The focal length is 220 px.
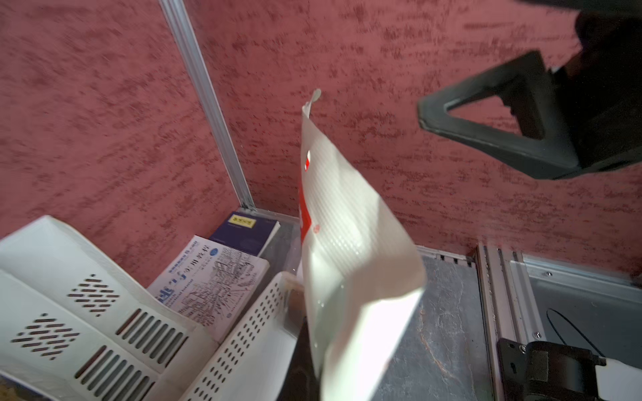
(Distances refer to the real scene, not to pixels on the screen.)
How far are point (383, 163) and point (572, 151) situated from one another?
43.5cm

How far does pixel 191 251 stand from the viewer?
0.633 meters

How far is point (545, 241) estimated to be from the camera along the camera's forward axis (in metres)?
0.504

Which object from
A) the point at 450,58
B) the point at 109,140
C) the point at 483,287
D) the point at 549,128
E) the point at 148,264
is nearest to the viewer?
the point at 549,128

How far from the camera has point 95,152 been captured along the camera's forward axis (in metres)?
0.430

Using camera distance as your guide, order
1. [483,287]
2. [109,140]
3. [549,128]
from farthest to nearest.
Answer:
[483,287] → [109,140] → [549,128]

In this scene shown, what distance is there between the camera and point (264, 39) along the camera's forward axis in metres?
0.481

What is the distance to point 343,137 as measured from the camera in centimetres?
54.2

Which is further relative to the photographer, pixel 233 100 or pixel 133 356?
pixel 233 100

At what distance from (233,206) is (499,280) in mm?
773

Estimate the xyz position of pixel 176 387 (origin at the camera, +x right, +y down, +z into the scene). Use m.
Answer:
(-0.239, 0.297, 0.379)

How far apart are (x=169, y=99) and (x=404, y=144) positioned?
0.559m

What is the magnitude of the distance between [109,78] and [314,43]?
0.400 meters

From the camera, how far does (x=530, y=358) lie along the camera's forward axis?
29.6cm

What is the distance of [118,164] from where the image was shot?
46.8cm

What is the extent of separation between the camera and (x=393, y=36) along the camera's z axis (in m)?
0.393

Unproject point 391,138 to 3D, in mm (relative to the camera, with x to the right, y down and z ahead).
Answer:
(160, -125, 500)

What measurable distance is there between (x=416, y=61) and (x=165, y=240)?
68.8cm

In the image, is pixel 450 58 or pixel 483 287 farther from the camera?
pixel 483 287

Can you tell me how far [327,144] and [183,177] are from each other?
62.9 centimetres

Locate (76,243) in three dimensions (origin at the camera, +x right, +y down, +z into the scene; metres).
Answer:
(-0.432, 0.074, 0.401)

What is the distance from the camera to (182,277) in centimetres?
57.6
